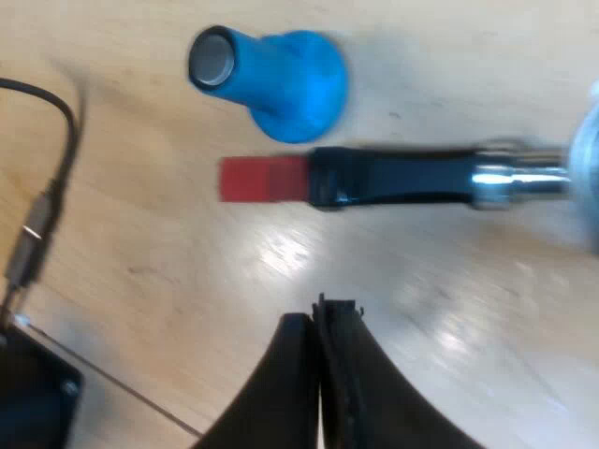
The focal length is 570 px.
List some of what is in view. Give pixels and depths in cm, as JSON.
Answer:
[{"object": "dark handle", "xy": [393, 176], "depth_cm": 23.7}, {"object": "blue tamper", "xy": [277, 84], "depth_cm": 24.3}]

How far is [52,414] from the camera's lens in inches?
13.45

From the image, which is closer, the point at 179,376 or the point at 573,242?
the point at 573,242

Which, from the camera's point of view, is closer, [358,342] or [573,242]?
[358,342]

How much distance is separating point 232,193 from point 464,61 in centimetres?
12.8

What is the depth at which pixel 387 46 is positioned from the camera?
25.3cm

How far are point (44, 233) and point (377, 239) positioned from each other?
226 millimetres

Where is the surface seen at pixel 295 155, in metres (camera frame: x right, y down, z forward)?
(-0.006, -0.038, 0.278)

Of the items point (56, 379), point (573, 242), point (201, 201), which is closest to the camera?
point (573, 242)

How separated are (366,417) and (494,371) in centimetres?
18.0

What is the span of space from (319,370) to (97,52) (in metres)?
0.294

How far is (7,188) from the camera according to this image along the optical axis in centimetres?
38.4

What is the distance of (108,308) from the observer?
1.122ft

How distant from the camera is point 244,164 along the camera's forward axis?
29.0 centimetres

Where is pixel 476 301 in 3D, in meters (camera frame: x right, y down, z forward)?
(0.070, 0.028, 0.239)

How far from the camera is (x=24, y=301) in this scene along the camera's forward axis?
0.378 metres

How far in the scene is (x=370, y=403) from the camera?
7.7 cm

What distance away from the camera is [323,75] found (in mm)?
258
